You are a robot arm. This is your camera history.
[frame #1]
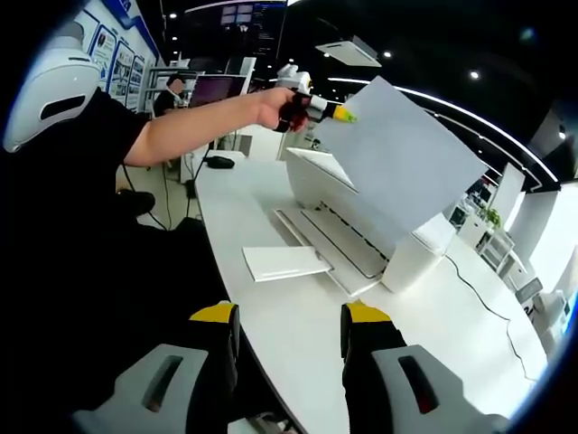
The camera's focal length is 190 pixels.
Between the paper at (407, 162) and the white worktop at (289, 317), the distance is 31cm.
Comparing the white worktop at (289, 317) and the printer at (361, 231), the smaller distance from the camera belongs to the white worktop.
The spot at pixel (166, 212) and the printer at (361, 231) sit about 181cm from each other.
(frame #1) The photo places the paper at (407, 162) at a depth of 27cm.
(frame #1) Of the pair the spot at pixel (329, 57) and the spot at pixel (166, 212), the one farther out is the spot at pixel (329, 57).
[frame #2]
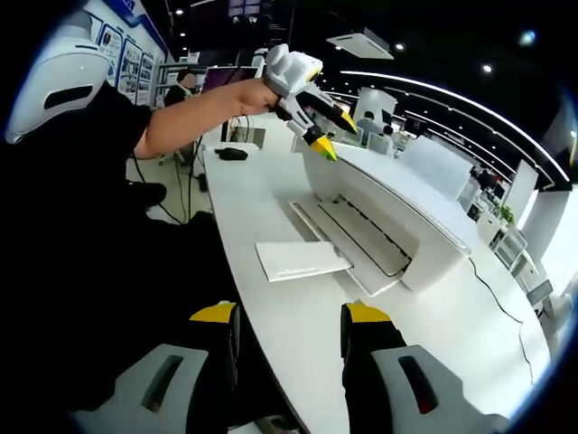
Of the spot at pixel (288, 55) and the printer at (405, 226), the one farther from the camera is the printer at (405, 226).
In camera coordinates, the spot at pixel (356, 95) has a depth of 453cm.
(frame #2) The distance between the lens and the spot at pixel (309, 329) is 21cm.
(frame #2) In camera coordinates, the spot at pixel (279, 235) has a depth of 34cm.
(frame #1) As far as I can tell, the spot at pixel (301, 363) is 18cm from the camera.
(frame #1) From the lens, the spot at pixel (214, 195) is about 46cm away.
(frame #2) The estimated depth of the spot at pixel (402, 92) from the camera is 389cm.
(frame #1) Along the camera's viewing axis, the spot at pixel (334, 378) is 17cm out.
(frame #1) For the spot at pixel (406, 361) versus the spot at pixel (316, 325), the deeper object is the spot at pixel (316, 325).
